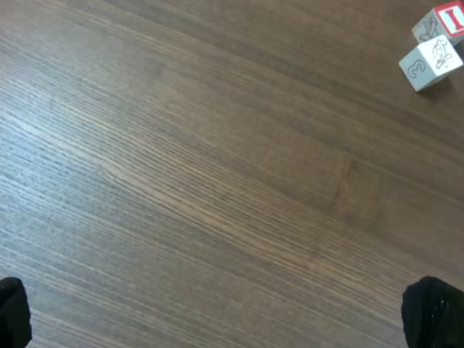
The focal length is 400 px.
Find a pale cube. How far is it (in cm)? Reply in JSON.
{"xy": [432, 60], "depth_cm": 31.5}
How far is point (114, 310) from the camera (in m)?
0.254
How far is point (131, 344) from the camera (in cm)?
24.9
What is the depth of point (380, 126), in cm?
32.4
